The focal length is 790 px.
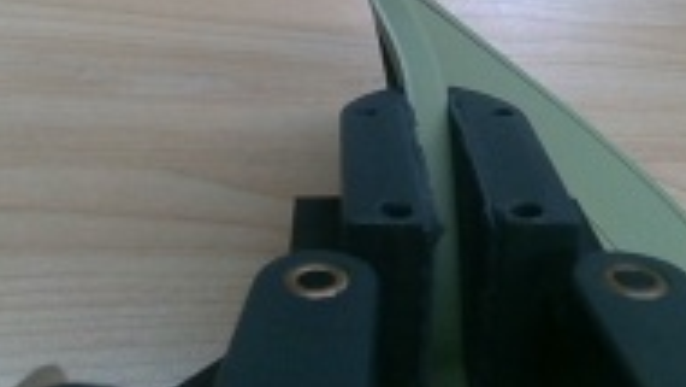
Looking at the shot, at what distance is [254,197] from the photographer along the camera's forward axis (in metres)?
0.187

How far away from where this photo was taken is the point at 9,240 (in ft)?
0.542

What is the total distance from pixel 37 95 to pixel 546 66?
14.8 centimetres

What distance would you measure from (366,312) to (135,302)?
10.8 cm

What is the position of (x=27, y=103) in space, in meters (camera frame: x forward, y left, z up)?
(0.184, 0.075, 0.021)

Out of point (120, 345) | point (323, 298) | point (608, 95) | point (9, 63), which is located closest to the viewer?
point (323, 298)

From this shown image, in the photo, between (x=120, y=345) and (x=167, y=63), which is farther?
(x=167, y=63)

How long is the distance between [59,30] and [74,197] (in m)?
0.050

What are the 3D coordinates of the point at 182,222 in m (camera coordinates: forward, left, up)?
(0.179, 0.036, -0.006)

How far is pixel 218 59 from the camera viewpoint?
0.207 m

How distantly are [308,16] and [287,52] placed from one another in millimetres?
17

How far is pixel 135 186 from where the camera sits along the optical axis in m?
0.180

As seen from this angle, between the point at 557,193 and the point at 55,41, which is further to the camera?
the point at 55,41

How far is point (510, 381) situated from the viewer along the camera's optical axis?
8.3 centimetres

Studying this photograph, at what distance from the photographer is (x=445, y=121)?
10.8 cm

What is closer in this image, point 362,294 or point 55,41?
point 362,294

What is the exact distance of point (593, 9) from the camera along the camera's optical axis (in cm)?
26.5

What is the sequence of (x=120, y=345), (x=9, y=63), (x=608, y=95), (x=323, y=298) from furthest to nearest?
(x=608, y=95) > (x=9, y=63) > (x=120, y=345) > (x=323, y=298)

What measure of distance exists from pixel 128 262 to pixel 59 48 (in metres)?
0.062

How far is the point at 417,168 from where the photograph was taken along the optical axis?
8.8cm

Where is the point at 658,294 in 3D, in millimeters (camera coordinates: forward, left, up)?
(71, -28, -9)

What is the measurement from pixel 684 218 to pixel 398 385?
12.0 centimetres

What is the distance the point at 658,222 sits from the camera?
0.177 metres
